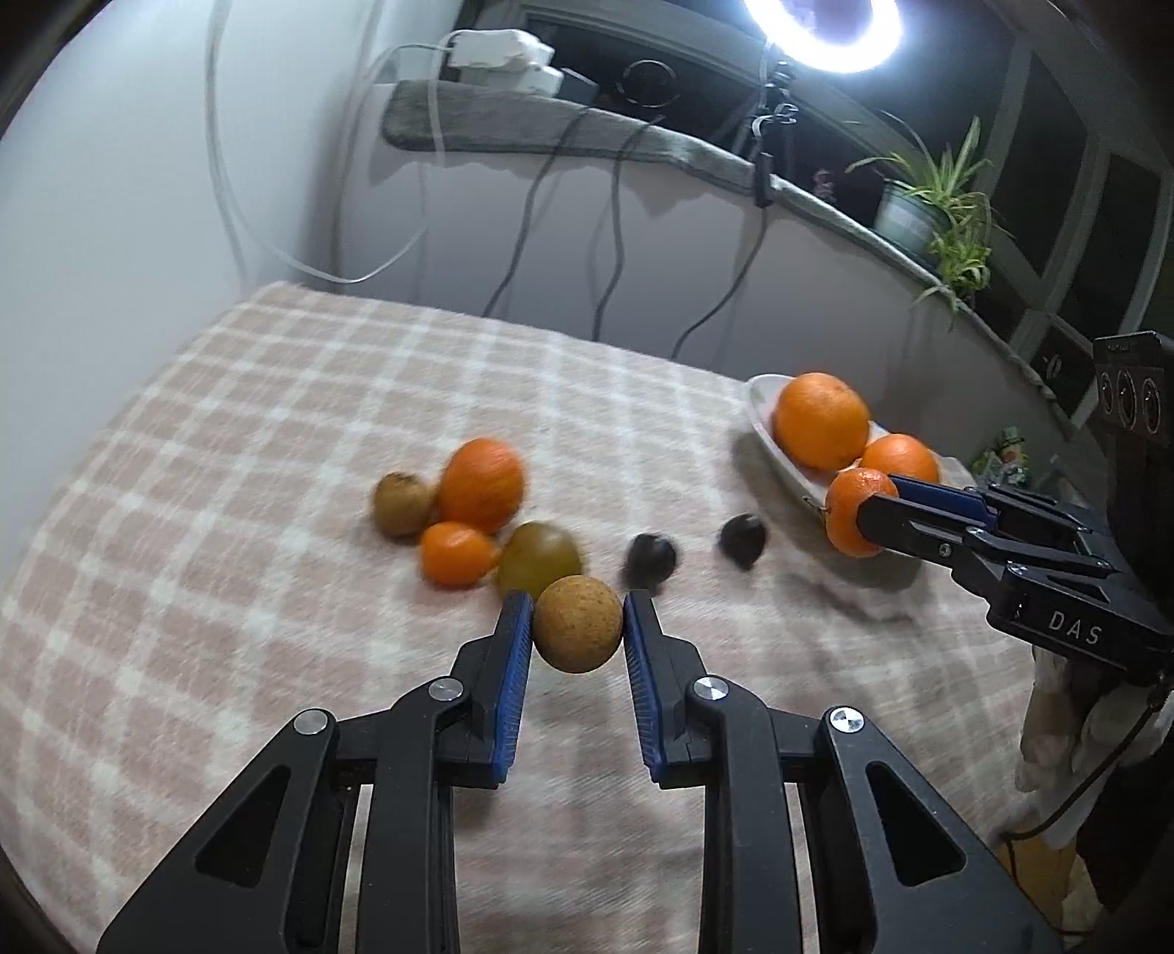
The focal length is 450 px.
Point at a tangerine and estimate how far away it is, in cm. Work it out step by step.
Pixel: (456, 552)
Edge pixels: (419, 551), (495, 562)
Apparent size = √((495 − 419)² + (562 − 551)²) = 77 px
Physical size ≈ 2.9 cm
Distance from the camera = focal length × physical size / apparent size = 450 × 2.9 / 77 = 16.9 cm
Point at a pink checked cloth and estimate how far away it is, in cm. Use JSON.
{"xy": [293, 439], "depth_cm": 19.0}
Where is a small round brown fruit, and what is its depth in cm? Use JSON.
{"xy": [579, 624], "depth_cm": 10.7}
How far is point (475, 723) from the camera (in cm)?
7.1
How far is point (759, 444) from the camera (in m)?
0.306
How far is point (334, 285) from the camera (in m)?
0.455
